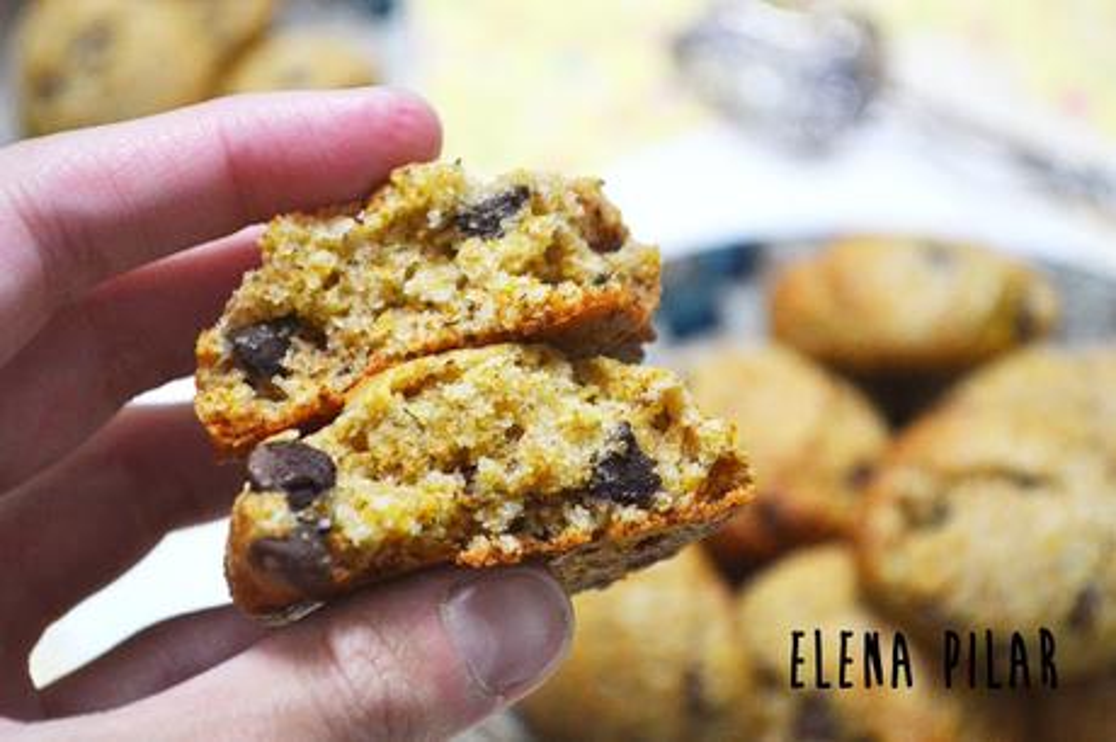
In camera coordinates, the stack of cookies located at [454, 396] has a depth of 9 inches.
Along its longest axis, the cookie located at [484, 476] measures 2 inches.
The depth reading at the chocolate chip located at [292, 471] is 8 inches.
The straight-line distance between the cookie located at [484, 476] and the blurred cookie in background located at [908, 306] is 6 inches.
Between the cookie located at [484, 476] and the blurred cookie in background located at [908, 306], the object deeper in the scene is the blurred cookie in background.
